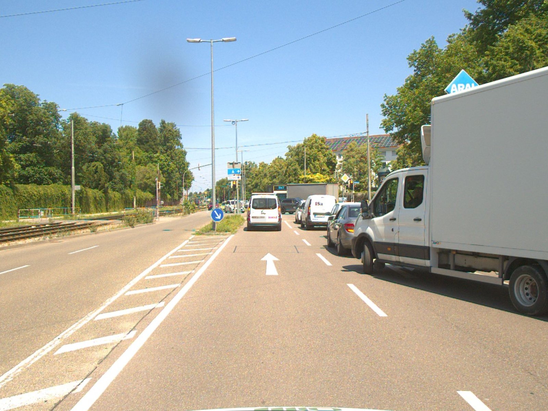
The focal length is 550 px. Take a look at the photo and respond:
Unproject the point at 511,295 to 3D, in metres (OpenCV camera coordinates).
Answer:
(3.61, 1.30, 8.44)

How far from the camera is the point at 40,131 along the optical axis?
63796 mm

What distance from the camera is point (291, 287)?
9833 millimetres

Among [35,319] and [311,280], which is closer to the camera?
[35,319]

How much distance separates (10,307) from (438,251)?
7.18 metres

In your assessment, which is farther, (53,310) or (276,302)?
(276,302)

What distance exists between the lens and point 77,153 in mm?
65462

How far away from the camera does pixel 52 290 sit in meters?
9.42

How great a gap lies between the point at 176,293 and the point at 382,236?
459 cm

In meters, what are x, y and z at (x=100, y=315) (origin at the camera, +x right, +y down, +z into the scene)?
(-2.32, 1.40, 7.36)

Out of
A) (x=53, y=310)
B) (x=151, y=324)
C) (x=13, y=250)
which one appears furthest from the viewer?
(x=13, y=250)

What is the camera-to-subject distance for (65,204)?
204 feet

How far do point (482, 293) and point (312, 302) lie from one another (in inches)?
128

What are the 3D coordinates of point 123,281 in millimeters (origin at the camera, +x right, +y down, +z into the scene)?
(-2815, 1361, 10349)

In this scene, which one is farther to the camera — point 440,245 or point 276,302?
point 440,245

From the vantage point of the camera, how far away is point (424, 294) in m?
9.49

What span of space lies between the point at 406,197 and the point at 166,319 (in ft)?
19.0

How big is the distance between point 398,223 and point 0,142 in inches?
1736

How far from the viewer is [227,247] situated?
18.2 meters

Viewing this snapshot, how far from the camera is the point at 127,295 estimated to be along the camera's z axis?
895 centimetres

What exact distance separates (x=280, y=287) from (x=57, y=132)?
197 ft

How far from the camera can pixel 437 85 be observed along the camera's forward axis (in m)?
55.7

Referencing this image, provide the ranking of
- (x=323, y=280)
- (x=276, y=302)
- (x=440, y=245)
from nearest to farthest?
(x=276, y=302) < (x=440, y=245) < (x=323, y=280)
